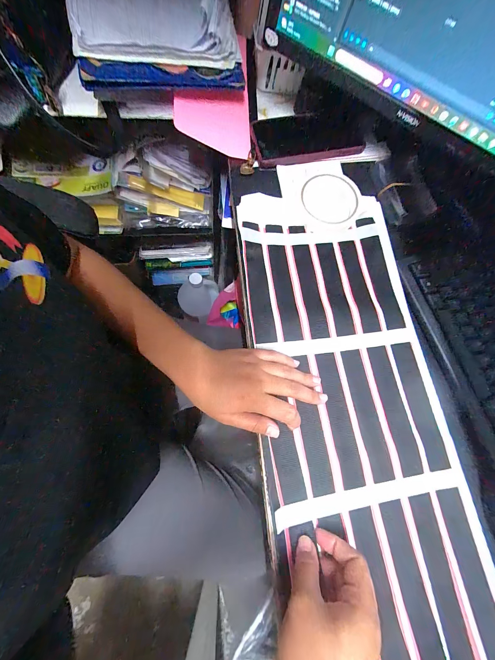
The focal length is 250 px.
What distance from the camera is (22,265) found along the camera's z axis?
164 mm

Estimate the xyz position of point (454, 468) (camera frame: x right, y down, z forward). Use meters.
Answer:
(0.237, 0.158, 0.289)

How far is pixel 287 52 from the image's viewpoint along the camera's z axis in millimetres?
350

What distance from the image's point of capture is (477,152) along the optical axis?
32.9 cm

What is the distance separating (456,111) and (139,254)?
0.759m

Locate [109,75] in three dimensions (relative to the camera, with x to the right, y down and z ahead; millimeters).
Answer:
(-183, -338, 335)

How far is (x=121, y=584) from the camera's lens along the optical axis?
77.0 cm

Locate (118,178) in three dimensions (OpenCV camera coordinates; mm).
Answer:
(-281, -332, 551)

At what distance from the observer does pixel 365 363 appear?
320mm

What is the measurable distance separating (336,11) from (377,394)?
0.459 m

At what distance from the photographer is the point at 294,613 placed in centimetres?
18.4

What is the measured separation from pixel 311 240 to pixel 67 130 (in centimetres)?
54.5

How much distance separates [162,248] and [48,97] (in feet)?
1.386

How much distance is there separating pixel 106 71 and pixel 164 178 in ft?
0.794

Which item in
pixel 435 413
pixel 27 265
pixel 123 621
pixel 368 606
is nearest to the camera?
pixel 27 265

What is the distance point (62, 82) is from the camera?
345 millimetres

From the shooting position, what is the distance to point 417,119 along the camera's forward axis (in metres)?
0.318

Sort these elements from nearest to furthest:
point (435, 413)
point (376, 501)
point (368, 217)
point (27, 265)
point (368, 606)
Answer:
point (27, 265), point (368, 606), point (376, 501), point (435, 413), point (368, 217)

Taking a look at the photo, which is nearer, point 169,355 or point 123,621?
point 169,355

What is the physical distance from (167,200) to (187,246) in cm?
20.1

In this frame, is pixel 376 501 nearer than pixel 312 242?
Yes

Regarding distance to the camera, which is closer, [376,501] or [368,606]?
[368,606]

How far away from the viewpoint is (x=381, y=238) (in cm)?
36.3
